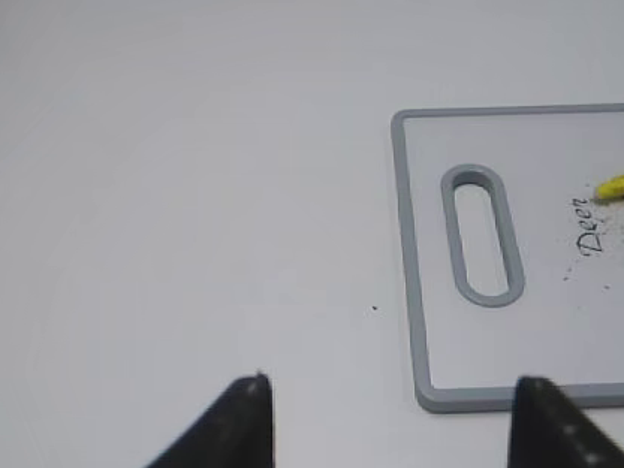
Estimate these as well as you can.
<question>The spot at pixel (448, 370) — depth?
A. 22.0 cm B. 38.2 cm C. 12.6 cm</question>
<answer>B</answer>
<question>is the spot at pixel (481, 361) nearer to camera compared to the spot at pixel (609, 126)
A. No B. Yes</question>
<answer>B</answer>
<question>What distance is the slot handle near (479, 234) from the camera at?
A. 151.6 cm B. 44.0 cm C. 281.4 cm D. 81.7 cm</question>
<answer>B</answer>
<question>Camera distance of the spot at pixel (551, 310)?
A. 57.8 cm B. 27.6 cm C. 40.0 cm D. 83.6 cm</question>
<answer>C</answer>
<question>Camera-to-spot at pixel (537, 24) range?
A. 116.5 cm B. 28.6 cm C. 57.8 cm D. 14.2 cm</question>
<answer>C</answer>
